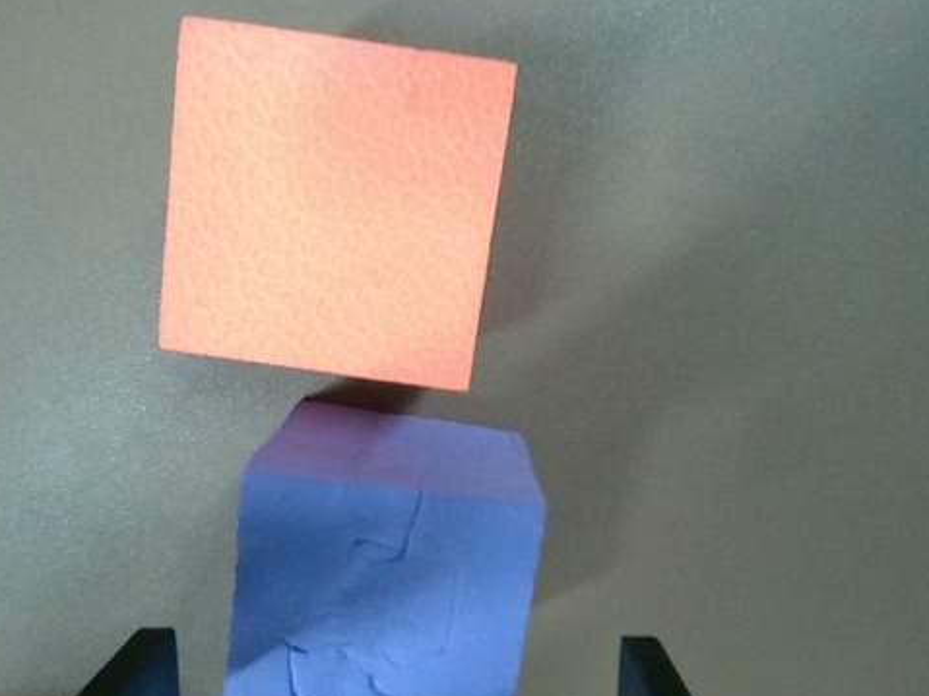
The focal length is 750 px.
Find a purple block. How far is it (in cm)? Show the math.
Location: (390, 532)
Endpoints: (239, 558), (529, 596)
Span in the image = √((529 − 239)² + (596 − 558)²) = 292 px
True span ≈ 6.0 cm
Distance = focal length × true span / span in the image = 750 × 6.0 / 292 = 15.4 cm
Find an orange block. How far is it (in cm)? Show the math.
Location: (334, 177)
Endpoints: (303, 367), (350, 39)
Span in the image = √((350 − 303)² + (367 − 39)²) = 331 px
True span ≈ 5.9 cm
Distance = focal length × true span / span in the image = 750 × 5.9 / 331 = 13.4 cm
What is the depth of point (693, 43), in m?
0.187
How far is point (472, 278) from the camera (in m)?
0.140
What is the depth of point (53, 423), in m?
0.210
